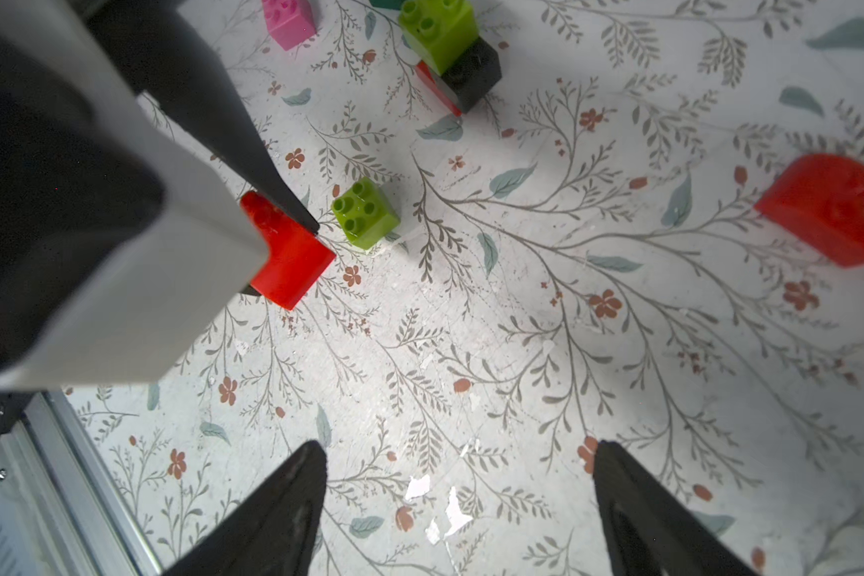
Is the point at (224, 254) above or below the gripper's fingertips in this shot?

In the shot, the point at (224, 254) is above the gripper's fingertips.

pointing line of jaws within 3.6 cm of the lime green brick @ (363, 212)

nope

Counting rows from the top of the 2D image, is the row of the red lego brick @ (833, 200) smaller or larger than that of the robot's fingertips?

The row number is smaller for the red lego brick @ (833, 200).

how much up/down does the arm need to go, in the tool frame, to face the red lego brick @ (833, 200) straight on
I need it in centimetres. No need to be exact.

I'd say 5 cm up.

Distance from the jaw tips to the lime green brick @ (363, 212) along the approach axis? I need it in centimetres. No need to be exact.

About 14 cm.

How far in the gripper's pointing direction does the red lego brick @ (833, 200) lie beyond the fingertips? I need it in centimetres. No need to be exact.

Estimated 9 cm.

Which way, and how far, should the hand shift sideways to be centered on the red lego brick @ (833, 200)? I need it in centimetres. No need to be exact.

Something like 17 cm to the right.

